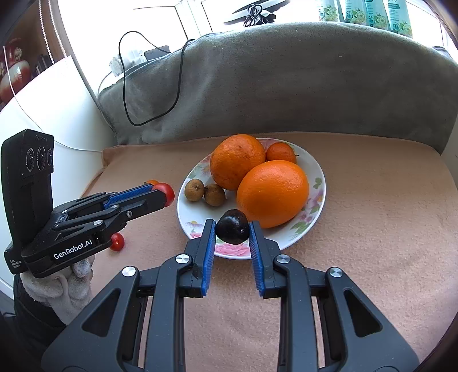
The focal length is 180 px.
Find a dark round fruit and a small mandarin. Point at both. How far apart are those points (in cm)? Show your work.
Dark round fruit: pixel (232, 230), depth ~ 11.0 cm
Small mandarin: pixel (281, 152), depth ~ 19.7 cm
Offset across the image ~ 8.7 cm
Depth offset = 19.7 - 11.0 = 8.7 cm
Distance = sqrt(offset across the image**2 + depth offset**2) = sqrt(8.7**2 + 8.7**2) = 12.3 cm
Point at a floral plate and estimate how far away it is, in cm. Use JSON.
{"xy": [319, 183], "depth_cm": 17.6}
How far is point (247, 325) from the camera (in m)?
0.122
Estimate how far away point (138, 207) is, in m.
0.131
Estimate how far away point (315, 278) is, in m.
0.066
